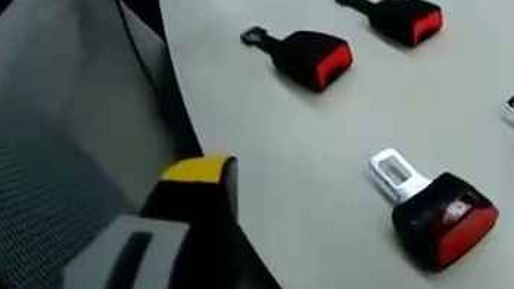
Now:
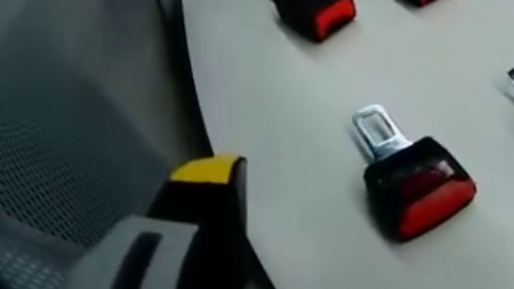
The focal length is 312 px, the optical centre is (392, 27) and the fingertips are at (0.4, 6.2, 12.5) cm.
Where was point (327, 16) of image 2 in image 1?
[326, 66]
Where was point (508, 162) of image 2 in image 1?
out of view
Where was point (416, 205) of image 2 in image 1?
[447, 236]
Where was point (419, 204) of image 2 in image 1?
[449, 235]
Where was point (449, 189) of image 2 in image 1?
[475, 217]
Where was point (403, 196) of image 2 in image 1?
[434, 230]
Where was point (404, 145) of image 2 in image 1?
[424, 183]
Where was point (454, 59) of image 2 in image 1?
[453, 95]
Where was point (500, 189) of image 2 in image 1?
out of view
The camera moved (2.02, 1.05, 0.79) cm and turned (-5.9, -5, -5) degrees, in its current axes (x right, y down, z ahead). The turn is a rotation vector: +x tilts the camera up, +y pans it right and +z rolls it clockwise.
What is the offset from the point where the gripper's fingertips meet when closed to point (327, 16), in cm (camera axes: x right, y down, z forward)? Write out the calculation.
Same point in image 1: (326, 66)
Lens distortion: small
Without the rotation = (326, 66) rotated by (5.9, 5, 5) degrees = (353, 29)
Parallax in x = 353 - 327 = 26 px
Pixels from centre = 353 - 392 = -39 px
Depth = (focal length * move right - pixels from centre * move ahead) / parallax = (312 * 2.02 - (-39) * 0.79) / 26 = (630.24 - (-30.81)) / 26 = 661.05 / 26 = 25.4 cm
Right of the camera = (x - centre x) * depth / focal length = (327 - 392) * 25.4 / 312 = -5.3 cm
Down from the camera = (y - centre y) * depth / focal length = (16 - 27) * 25.4 / 312 = -0.9 cm
Offset = (right, down, depth) - fingertips = (-5.3, -0.9, 25.4) - (0.4, 6.2, 12.5) = (-5.7, -7.1, 12.9) cm
Would the fingertips close on that exact spot? no
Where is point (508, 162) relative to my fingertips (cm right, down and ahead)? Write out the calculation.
Same point in image 1: out of view, so can't triangulate
Estimated depth ≈ 17.4 cm
Right of the camera ≈ 7.3 cm
Down from the camera ≈ 8.6 cm
Offset = (right, down, depth) - fingertips = (7.3, 8.6, 17.4) - (0.4, 6.2, 12.5) = (6.9, 2.4, 4.9) cm
Would the fingertips close on that exact spot? no
